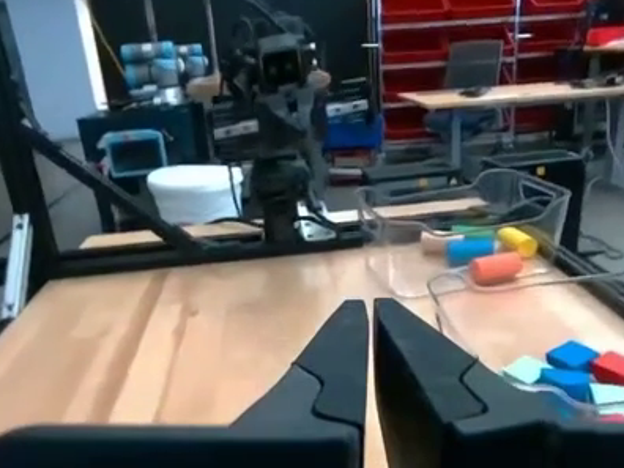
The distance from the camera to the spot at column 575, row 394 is 412 millimeters.
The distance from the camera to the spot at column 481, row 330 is 556 millimeters.
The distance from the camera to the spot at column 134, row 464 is 36 millimeters.
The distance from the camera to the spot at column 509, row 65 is 3901 millimeters.
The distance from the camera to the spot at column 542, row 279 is 652 millimeters.
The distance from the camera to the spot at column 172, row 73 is 2600 millimeters.
